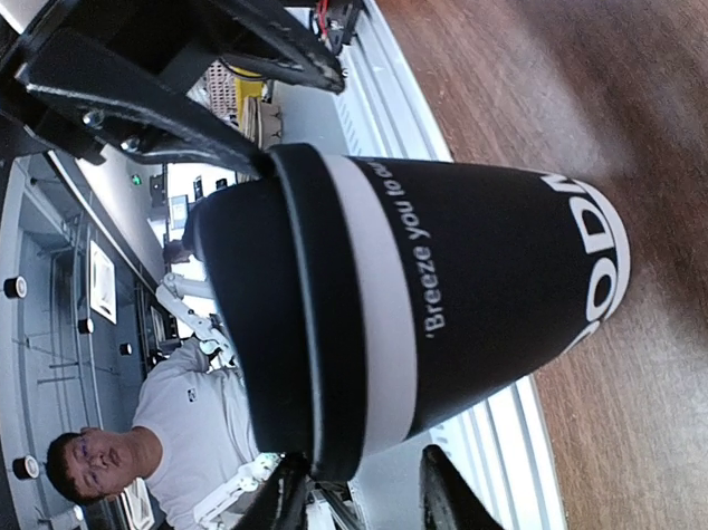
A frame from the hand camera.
### How far is point [70, 231] from me, looking through this camera? Reply in plain English.
The camera is 145.0 inches from point [70, 231].

### What is the distance between the camera and point [191, 403]? Reply in plain English.
36.2 inches.

### In this picture, how far from the camera is point [338, 366]? Reply in plain English.
Approximately 2.5 inches.

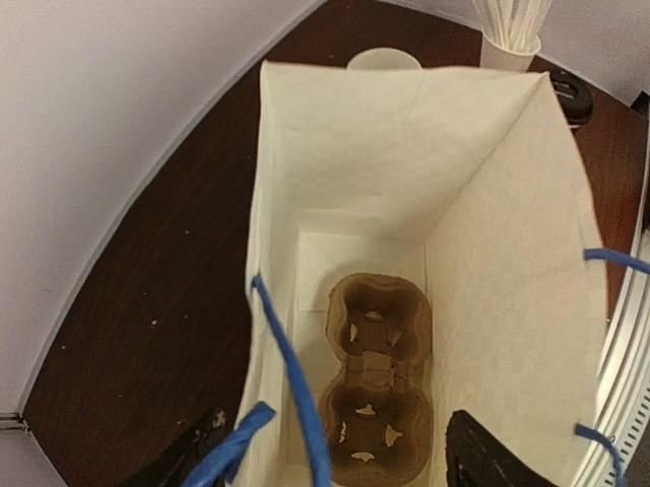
### How far is point [277, 22] from me, looking through this camera? Reply in plain English.
The camera is 22.7 inches from point [277, 22].

### What is the distance between the camera and point [199, 266]? Reply in plain English.
17.5 inches.

### In this picture, how far from the camera is point [186, 26]? Reply in plain English.
Approximately 16.9 inches.

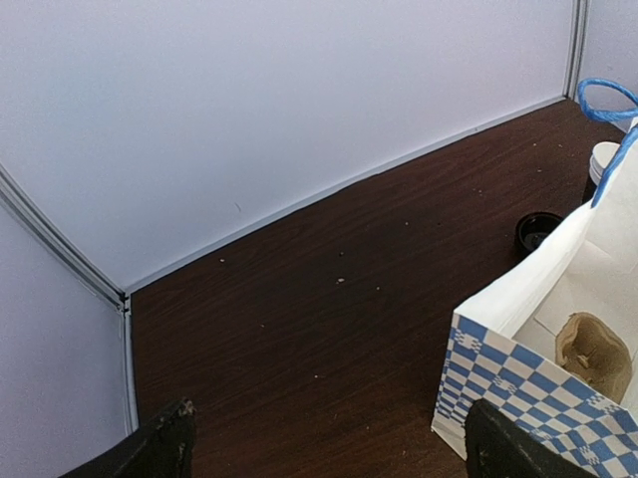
### How far is point [591, 347] from me, looking through this camera? Reply in plain English.
The camera is 11.6 inches from point [591, 347].

### What is the distance between the camera and point [295, 95]? Reply in plain English.
18.9 inches.

### In this picture, how far from the camera is point [199, 392]? Reply in plain English.
Approximately 16.0 inches.

